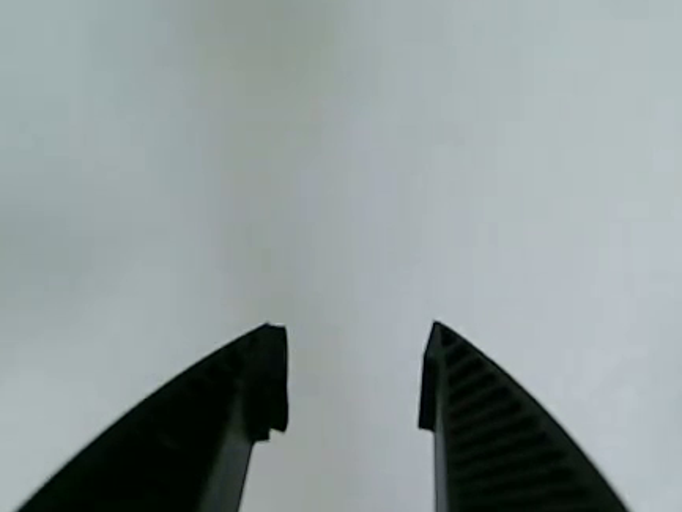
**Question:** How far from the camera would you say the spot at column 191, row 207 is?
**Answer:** 0.243 m

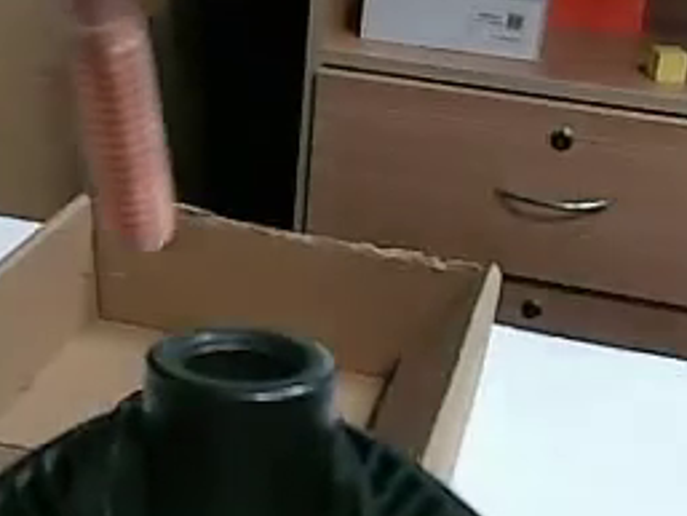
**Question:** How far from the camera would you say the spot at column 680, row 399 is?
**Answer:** 0.451 m

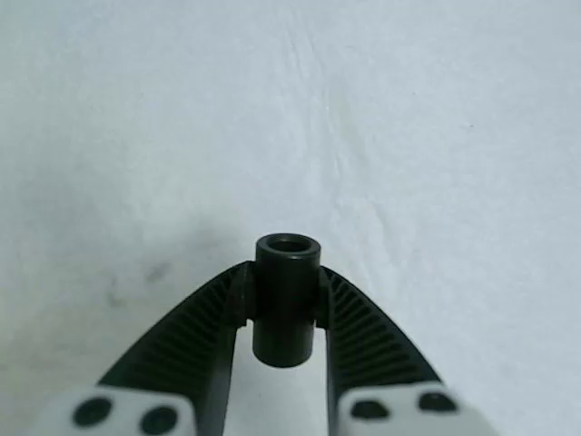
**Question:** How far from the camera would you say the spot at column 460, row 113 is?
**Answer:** 0.183 m

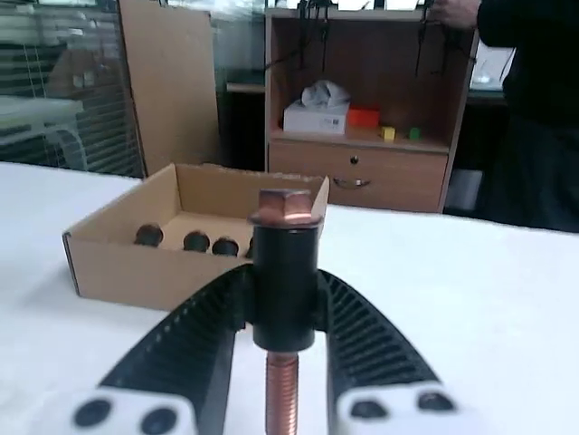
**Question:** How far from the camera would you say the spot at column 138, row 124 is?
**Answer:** 1.145 m

